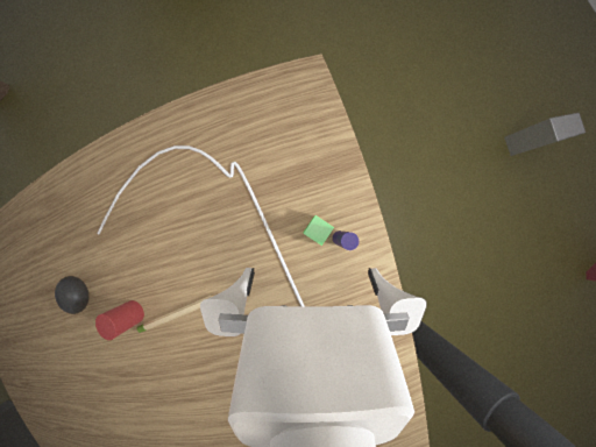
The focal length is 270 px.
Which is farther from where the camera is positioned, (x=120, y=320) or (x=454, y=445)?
(x=454, y=445)

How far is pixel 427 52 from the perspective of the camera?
1.044 meters

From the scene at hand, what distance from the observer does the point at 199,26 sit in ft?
3.384

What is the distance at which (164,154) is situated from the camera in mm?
324

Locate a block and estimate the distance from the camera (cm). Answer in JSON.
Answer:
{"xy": [318, 229], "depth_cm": 30.2}

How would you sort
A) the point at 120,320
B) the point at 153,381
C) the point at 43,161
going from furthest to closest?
1. the point at 43,161
2. the point at 153,381
3. the point at 120,320

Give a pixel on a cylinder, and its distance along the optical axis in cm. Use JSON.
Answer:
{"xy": [346, 240], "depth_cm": 26.2}

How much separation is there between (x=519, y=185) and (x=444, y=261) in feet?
1.990

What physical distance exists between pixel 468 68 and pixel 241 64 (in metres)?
1.123

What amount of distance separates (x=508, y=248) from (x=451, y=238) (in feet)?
1.205

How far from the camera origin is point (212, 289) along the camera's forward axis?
324 mm

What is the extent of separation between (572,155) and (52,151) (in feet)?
10.012

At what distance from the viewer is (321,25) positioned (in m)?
1.038

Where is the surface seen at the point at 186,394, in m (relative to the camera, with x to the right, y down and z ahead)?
(-0.163, 0.250, 0.323)

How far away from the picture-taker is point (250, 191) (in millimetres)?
322

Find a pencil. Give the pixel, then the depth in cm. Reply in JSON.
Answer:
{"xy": [171, 316], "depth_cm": 31.4}

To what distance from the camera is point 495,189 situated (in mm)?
1046

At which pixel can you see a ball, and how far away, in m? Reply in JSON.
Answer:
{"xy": [71, 295], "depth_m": 0.275}

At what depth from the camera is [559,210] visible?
1052 mm

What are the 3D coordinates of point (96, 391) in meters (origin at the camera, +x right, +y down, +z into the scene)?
(-0.354, 0.295, 0.321)
